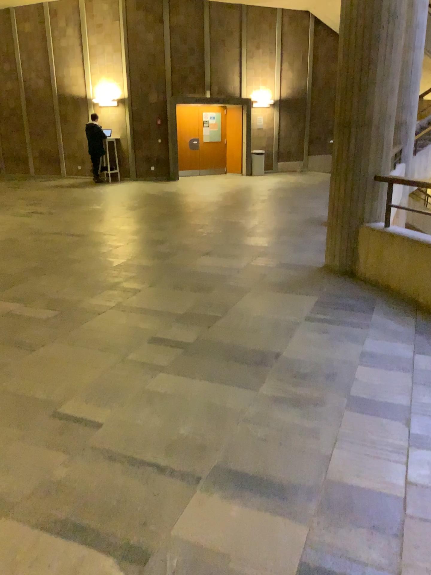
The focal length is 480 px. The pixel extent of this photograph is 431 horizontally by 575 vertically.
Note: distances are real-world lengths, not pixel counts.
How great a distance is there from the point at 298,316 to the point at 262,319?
0.91 ft

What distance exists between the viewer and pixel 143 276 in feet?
15.0

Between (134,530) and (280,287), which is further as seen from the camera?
(280,287)

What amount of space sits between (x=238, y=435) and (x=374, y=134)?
10.2 ft

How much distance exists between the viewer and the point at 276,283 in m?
4.36

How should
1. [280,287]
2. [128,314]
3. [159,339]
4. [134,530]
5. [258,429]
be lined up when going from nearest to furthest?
[134,530], [258,429], [159,339], [128,314], [280,287]

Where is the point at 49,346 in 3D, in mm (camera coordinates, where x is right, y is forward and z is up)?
(-1088, 3146, -426)

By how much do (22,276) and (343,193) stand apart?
3208 mm

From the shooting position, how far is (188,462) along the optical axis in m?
2.02

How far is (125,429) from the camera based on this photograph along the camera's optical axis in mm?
2268

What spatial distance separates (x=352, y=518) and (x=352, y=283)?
2.92m

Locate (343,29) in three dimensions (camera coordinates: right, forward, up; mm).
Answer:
(1141, 4227, 2229)

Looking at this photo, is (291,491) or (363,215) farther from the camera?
(363,215)

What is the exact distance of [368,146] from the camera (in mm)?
4215

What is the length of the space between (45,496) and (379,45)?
407cm

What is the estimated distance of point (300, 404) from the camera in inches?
96.7

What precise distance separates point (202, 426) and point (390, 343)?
1513 millimetres

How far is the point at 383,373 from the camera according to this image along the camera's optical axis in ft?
9.04

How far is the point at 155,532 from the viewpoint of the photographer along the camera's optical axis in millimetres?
1670

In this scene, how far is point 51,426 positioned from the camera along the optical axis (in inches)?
89.9

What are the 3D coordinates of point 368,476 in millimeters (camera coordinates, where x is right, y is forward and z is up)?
(620, 1929, -787)

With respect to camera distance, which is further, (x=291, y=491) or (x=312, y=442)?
(x=312, y=442)

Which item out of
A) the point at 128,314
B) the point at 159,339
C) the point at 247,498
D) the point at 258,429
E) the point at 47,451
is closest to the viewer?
the point at 247,498
